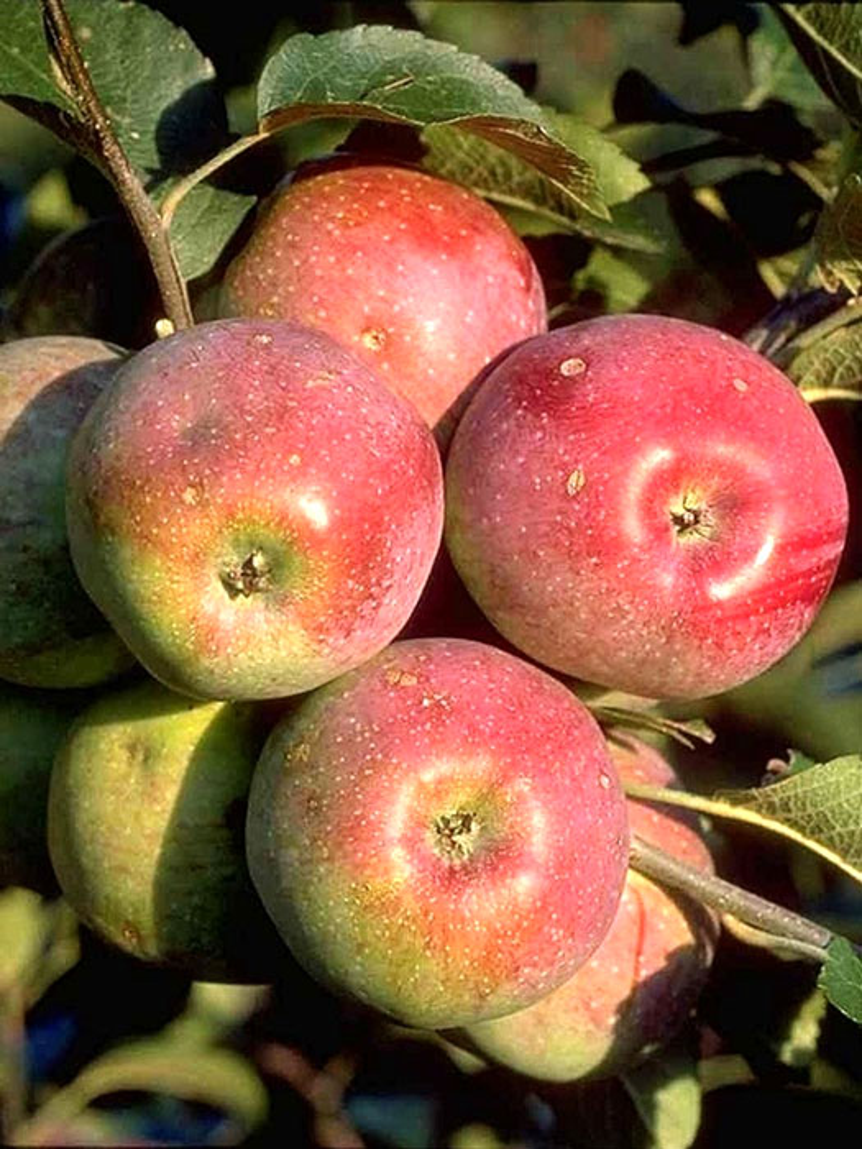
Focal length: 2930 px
As far as I can tell, the apple leaf at [416, 97] is 553 mm from the camera.
The apple at [644, 506] is at a depth of 535 mm.
The z-distance from the camera to the point at [256, 512] is 503 mm.
The image puts the point at [248, 512] at a depth of 503 mm.
The camera sees the point at [509, 319] at a depth of 579 mm.
The point at [667, 373] is at a depth of 544 mm.
distance from the apple leaf at [416, 97] to the apple at [644, 506] is roughly 90 mm
